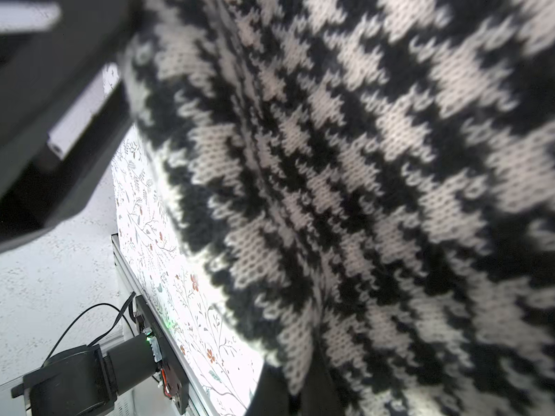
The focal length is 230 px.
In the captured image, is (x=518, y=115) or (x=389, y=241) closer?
(x=518, y=115)

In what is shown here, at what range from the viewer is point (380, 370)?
95mm

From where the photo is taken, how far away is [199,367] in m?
0.30

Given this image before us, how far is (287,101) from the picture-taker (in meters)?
0.10

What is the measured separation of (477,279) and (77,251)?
2.387 feet

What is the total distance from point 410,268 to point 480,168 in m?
0.04

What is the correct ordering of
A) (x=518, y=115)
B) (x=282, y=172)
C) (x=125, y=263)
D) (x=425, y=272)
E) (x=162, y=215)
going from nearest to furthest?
(x=518, y=115) < (x=425, y=272) < (x=282, y=172) < (x=162, y=215) < (x=125, y=263)

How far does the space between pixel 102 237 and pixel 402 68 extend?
2.302ft

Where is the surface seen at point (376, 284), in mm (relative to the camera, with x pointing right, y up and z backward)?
(41, -29, -93)

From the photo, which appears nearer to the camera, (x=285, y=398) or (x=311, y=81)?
(x=285, y=398)

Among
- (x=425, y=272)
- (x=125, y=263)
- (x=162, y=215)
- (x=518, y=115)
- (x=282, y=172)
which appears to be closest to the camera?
(x=518, y=115)

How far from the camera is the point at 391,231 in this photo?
83 millimetres

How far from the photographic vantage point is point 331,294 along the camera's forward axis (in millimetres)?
104

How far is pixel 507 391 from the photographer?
0.07 meters

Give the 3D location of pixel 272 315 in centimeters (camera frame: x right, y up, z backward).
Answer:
(-0.1, -2.8, -6.5)

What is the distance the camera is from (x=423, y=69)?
67 mm

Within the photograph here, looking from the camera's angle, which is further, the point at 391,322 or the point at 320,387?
the point at 391,322

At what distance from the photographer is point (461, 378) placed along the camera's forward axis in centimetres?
7.5

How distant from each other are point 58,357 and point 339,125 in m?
0.43

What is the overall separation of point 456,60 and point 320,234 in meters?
0.07

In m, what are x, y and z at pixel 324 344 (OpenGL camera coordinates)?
(0.021, -0.057, -0.104)

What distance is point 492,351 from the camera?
67 mm

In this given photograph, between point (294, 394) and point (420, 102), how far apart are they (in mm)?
88
